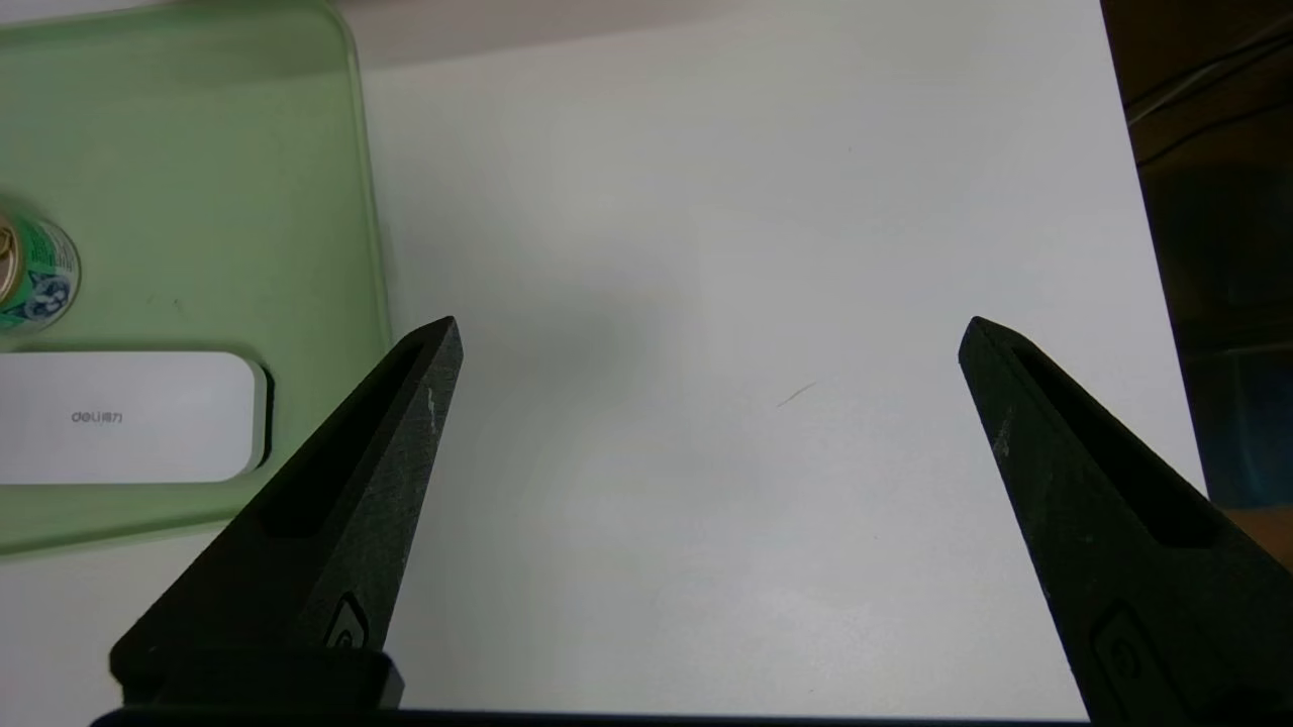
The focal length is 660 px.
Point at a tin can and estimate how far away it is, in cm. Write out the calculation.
Pixel: (37, 253)
Opposite edges: (39, 218), (39, 329)
Size in pixels = 329 - 218 = 111 px
True size ≈ 5.5 cm
Depth = focal length × true size / size in pixels = 660 × 5.5 / 111 = 32.7 cm
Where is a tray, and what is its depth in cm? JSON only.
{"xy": [186, 152], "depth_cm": 34.3}
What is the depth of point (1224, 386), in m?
1.146
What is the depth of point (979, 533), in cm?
33.3
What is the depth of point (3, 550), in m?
0.323
